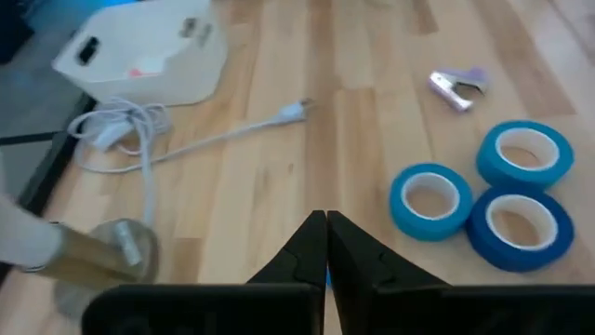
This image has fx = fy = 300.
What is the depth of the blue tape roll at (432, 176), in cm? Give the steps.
Actual size ~ 6.1 cm
Opposite edges: (390, 201), (471, 201)
Size in pixels = 471 - 390 = 81 px
Distance from the camera = focal length * actual size / size in pixels = 300 * 6.1 / 81 = 22.6 cm
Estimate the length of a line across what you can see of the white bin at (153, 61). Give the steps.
Actual size ~ 21.5 cm
Opposite edges: (60, 52), (227, 52)
Size in pixels = 227 - 60 = 167 px
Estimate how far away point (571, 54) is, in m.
0.313
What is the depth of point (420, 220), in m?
0.231
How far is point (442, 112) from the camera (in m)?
0.310
